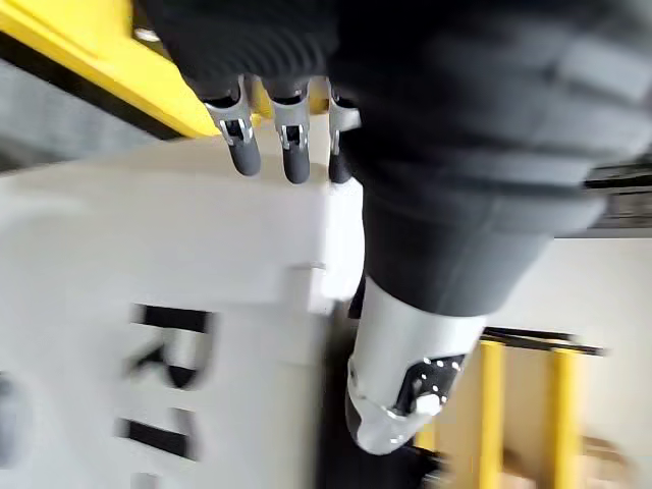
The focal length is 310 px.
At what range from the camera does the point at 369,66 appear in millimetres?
50

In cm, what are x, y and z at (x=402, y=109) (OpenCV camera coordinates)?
(1.1, -2.3, 5.0)

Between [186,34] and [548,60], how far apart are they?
6.8cm

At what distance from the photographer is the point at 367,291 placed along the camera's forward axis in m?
0.09

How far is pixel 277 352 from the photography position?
0.13 meters

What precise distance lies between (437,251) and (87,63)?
642 millimetres

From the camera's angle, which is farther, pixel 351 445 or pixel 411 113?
pixel 351 445

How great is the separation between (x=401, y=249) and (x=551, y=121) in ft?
0.11

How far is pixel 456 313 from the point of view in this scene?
73 mm

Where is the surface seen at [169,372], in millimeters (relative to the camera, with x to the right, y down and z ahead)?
(-82, 60, 149)

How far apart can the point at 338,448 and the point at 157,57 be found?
0.72 meters

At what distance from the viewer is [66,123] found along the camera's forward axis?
1.975 ft

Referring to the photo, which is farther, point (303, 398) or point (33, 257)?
point (33, 257)

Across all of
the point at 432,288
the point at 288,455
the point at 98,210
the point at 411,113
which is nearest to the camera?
the point at 411,113

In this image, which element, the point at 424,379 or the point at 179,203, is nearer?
the point at 424,379

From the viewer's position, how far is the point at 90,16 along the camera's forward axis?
46.5 cm

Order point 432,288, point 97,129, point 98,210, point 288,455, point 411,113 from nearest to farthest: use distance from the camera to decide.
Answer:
point 411,113 → point 432,288 → point 288,455 → point 98,210 → point 97,129

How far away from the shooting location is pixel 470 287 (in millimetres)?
68

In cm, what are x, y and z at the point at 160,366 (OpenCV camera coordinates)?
(-8.8, 5.7, 15.1)

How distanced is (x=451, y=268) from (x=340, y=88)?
4.2cm

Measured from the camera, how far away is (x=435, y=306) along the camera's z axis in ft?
0.24

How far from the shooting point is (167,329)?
152 mm

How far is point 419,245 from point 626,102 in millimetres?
38
